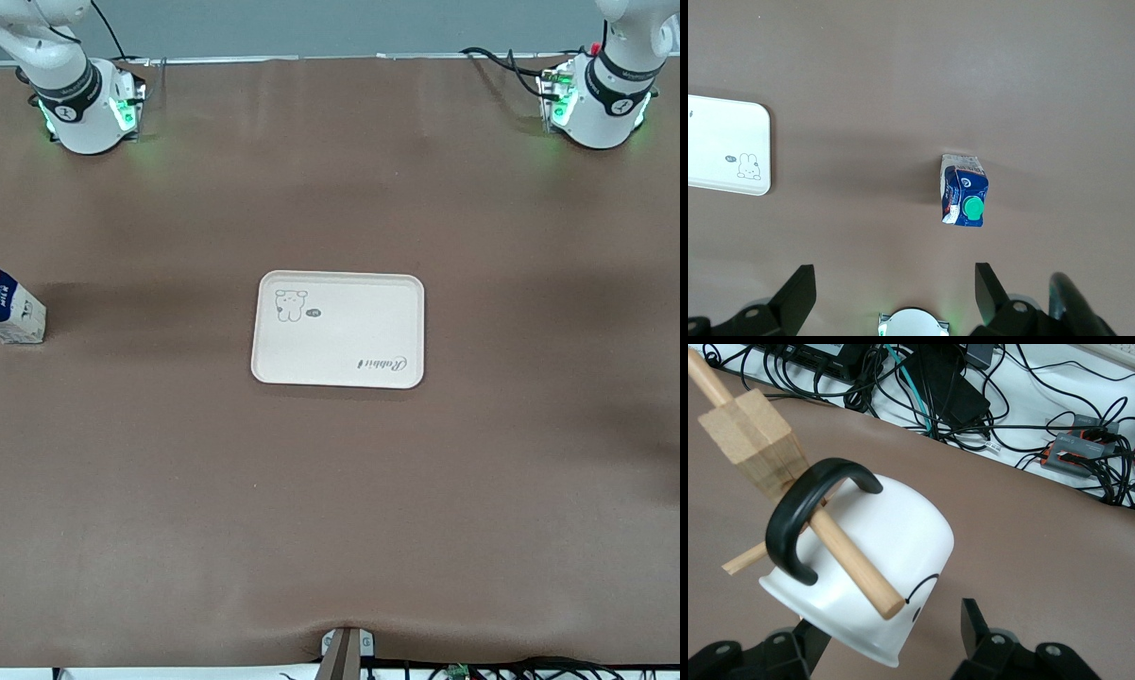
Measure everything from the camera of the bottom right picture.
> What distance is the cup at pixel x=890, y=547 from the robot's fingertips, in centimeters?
The straight-line distance between the gripper tips and the cup at pixel x=890, y=547 is 5.5 centimeters.
